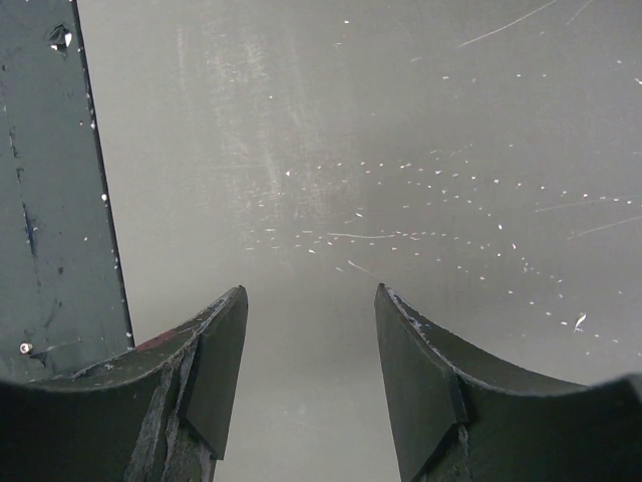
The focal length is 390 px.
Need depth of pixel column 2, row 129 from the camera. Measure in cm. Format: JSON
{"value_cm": 28.7}
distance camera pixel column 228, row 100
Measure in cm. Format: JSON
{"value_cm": 27.8}
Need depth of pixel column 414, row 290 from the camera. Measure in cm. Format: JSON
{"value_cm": 26.9}
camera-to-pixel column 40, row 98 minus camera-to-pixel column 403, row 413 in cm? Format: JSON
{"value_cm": 18.2}
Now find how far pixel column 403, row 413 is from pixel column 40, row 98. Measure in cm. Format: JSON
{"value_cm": 33.0}
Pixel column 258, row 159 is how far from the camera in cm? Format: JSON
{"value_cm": 27.6}
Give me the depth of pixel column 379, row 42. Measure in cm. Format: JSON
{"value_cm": 26.8}
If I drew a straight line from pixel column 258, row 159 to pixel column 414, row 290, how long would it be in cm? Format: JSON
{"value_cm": 14.2}
